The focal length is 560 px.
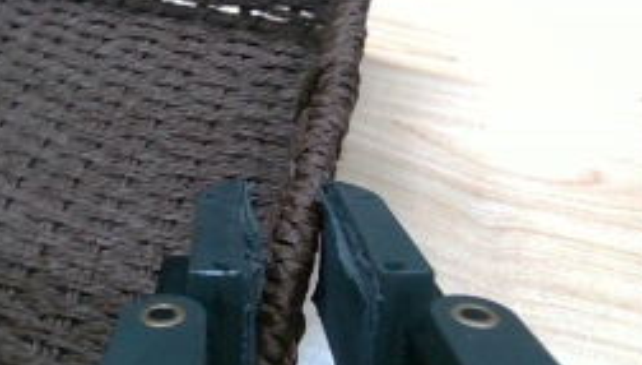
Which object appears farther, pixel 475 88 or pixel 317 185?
pixel 475 88

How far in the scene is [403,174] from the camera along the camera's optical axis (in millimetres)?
271

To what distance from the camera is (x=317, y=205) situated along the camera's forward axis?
0.114 meters

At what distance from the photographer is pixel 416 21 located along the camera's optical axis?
33.7 centimetres

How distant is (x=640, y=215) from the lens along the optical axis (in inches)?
10.75

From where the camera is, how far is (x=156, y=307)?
0.070m

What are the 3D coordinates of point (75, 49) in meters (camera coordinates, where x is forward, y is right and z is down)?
(0.271, -0.126, -0.069)

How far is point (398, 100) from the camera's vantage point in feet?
0.980

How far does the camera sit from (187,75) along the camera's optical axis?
26.8 cm

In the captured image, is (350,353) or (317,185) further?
(317,185)

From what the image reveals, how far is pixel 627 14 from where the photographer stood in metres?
0.359

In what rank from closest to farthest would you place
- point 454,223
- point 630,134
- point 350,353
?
1. point 350,353
2. point 454,223
3. point 630,134

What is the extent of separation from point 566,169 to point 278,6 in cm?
15.8

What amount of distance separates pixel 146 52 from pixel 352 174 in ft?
0.397

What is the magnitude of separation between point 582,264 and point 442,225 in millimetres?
59

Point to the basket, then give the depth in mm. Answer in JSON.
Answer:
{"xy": [14, 116], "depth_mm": 244}

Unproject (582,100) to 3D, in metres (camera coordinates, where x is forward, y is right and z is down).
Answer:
(0.312, 0.134, -0.042)

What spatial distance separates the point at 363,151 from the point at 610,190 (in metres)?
0.114
